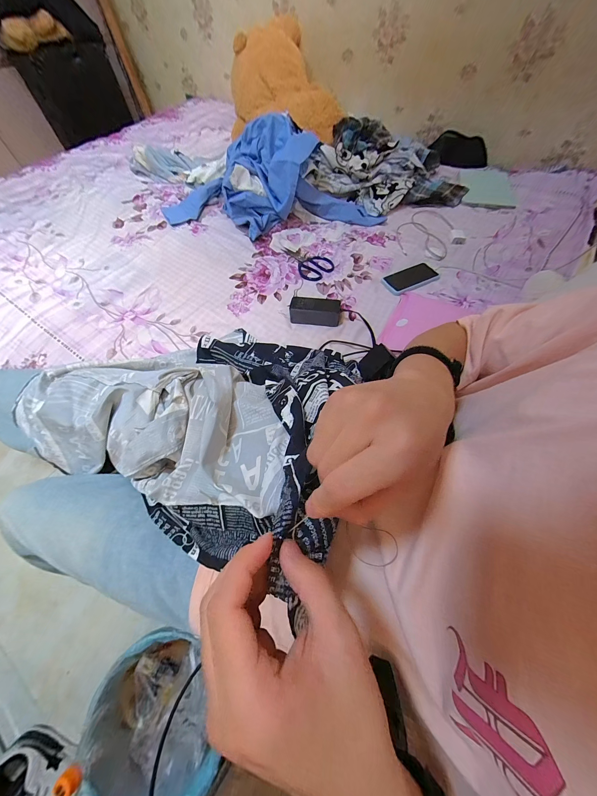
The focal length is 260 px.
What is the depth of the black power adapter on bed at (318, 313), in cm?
70.3
